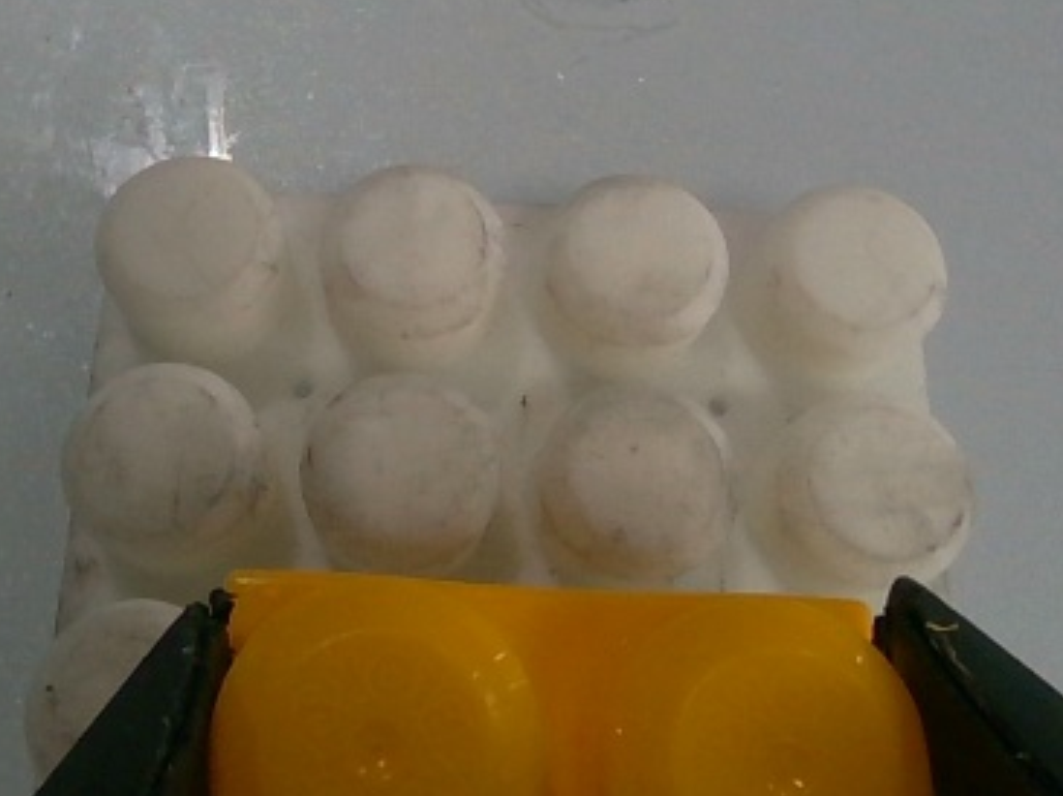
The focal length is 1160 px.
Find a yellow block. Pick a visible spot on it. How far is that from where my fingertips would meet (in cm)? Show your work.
Where the fingertips would meet: pixel (519, 592), depth ≈ 10.2 cm
Yellow block: pixel (454, 759), depth ≈ 8.6 cm
Ahead = object depth − fingertip depth = 8.6 − 10.2 = -1.6 cm
Right of the fingertips ≈ -0.6 cm
Down from the fingertips ≈ 0.9 cm
Distance = √(ahead² + right² + down²) = √((-1.6)² + (-0.6)² + 0.9²) = 1.9 cm
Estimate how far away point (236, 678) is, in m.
0.086
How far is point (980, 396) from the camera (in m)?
0.181
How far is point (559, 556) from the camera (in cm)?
14.5
